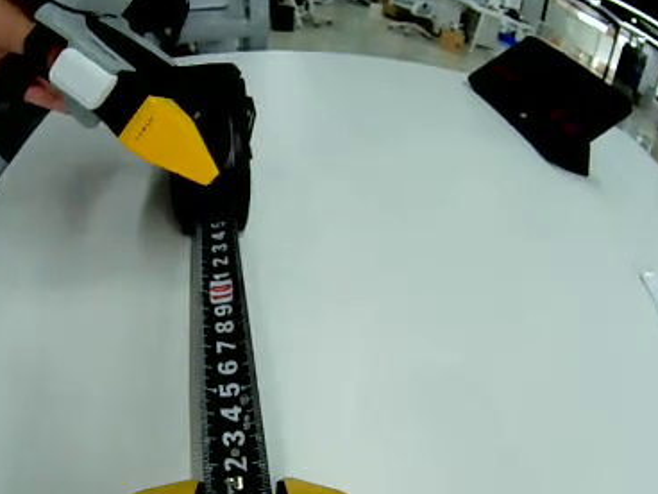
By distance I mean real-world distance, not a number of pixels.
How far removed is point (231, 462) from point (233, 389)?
0.028 m

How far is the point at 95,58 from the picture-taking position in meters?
0.135

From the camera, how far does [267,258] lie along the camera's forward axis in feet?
0.680

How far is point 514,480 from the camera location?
0.138 m

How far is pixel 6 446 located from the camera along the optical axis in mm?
103

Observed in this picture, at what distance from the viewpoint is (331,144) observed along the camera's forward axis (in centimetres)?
30.7

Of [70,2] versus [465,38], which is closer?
[70,2]

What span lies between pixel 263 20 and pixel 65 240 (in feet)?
2.947

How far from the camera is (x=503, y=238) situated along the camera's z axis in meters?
0.255

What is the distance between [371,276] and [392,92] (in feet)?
0.976

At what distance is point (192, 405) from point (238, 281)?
0.059 m

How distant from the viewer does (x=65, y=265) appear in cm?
18.2

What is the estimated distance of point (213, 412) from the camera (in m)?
0.116

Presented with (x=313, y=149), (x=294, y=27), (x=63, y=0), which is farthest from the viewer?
(x=294, y=27)

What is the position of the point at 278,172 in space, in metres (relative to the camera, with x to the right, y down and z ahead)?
(-0.035, -0.054, 0.268)

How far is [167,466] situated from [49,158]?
290 mm

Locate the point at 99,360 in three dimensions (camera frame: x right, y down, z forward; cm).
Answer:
(-10.5, 5.2, 14.5)

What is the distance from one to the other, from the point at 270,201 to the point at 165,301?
0.099m

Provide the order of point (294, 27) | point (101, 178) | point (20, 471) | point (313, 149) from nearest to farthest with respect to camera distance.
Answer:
point (20, 471), point (101, 178), point (313, 149), point (294, 27)

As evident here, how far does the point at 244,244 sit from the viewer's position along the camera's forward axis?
21.3 centimetres

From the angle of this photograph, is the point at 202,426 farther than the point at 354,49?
No

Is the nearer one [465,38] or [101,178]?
[101,178]

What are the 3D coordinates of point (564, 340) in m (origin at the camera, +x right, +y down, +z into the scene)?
(0.151, 0.051, 0.200)
